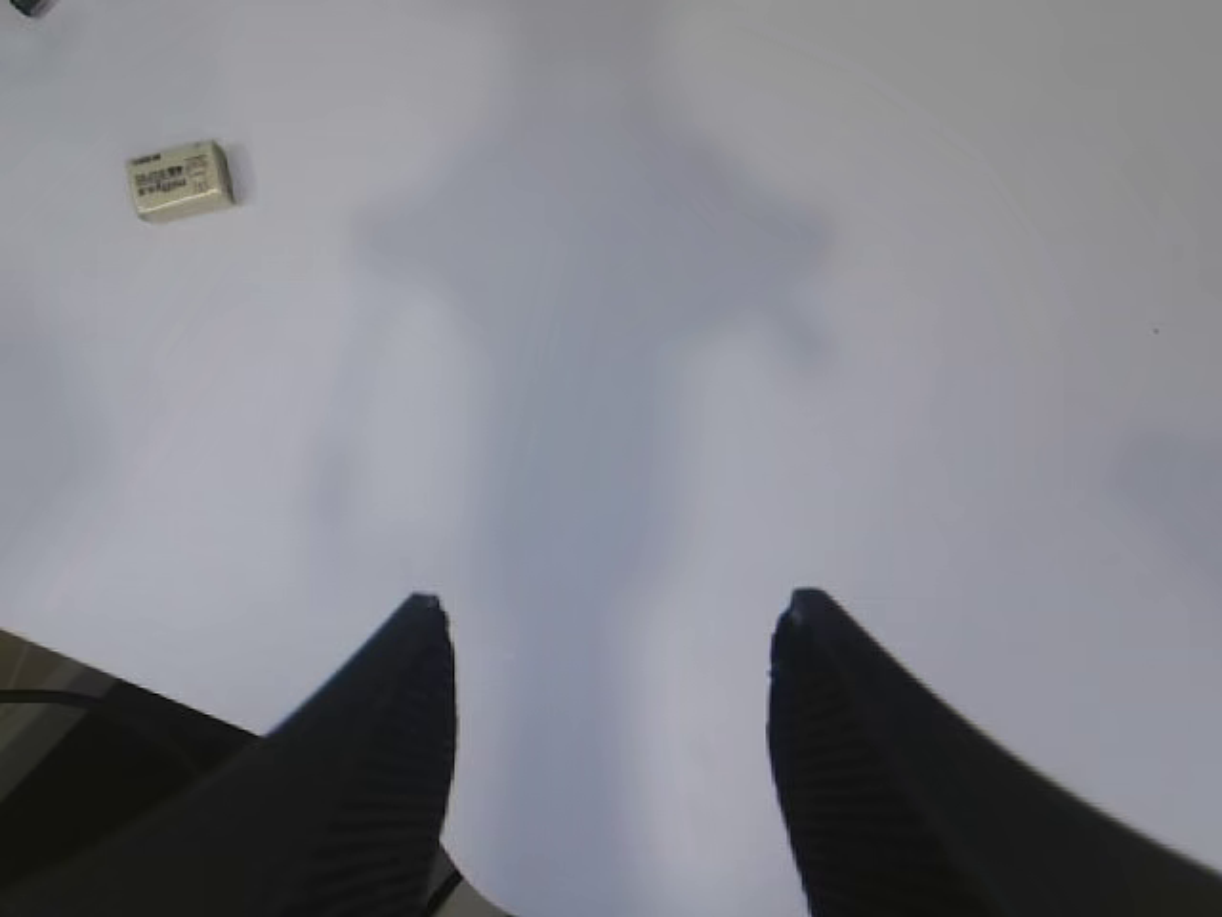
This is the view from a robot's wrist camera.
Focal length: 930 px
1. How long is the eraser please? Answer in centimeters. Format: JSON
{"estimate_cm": 3.7}
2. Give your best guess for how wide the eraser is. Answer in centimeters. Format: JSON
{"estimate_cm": 2.4}
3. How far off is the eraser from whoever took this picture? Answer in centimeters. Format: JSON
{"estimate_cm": 34.0}
